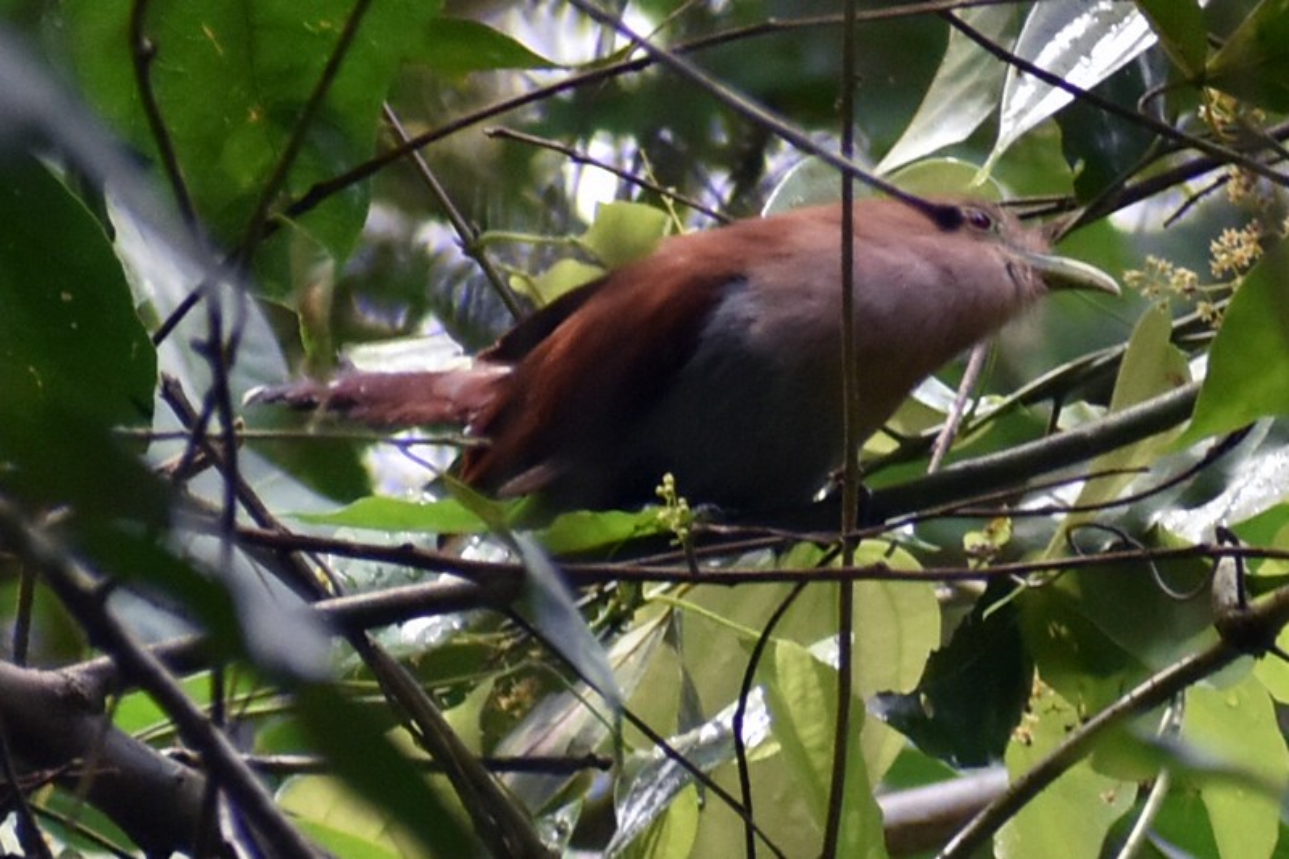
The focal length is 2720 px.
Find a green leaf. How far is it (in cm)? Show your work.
Location: (1130, 390)
Edges: (1056, 548), (1168, 316)
Size in pixels = sqrt((1168 - 1056)^2 + (548 - 316)^2) = 258 px
Real size ≈ 6.5 cm
Distance from the camera = focal length * real size / size in pixels = 2720 * 6.5 / 258 = 68.5 cm
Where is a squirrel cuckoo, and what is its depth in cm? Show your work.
Location: (719, 355)
Edges: (261, 400), (1099, 271)
Size in pixels = sqrt((1099 - 261)^2 + (400 - 271)^2) = 848 px
Real size ≈ 23.9 cm
Distance from the camera = focal length * real size / size in pixels = 2720 * 23.9 / 848 = 76.7 cm
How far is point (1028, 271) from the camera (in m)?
0.824
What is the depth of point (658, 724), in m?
0.733
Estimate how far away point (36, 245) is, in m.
0.559
